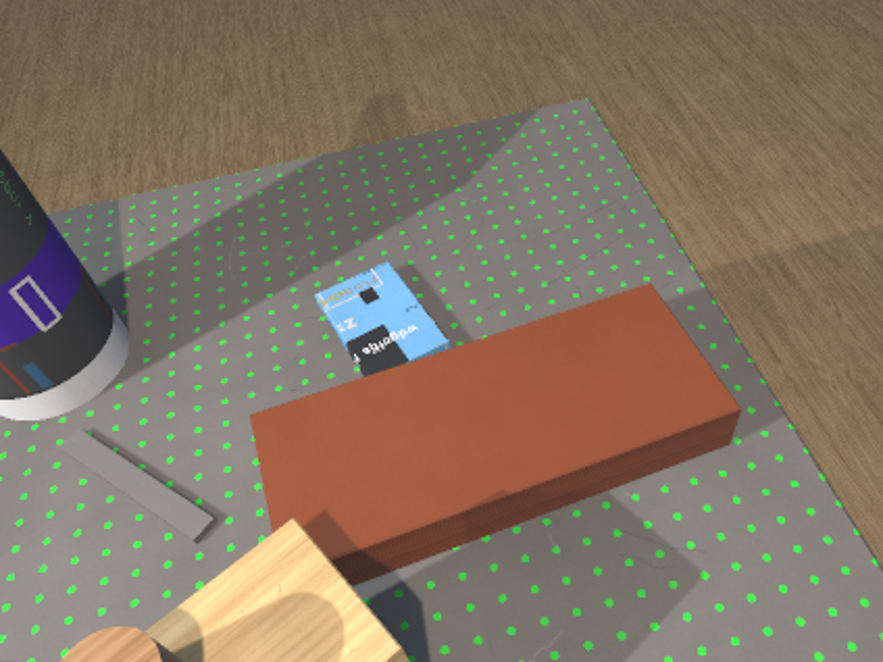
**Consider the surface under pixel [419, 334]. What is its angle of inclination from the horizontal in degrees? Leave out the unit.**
0

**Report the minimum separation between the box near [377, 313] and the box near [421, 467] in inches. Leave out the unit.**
0.4

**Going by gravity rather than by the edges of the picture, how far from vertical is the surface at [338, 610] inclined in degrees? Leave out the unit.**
90

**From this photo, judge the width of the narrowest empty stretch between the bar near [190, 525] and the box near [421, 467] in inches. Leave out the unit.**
0.9

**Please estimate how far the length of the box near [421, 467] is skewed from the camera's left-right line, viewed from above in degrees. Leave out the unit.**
18

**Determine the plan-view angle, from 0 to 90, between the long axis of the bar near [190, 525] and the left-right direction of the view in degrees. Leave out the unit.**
35

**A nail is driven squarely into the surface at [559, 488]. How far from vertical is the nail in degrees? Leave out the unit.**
89

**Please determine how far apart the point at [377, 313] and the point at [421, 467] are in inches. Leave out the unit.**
3.5

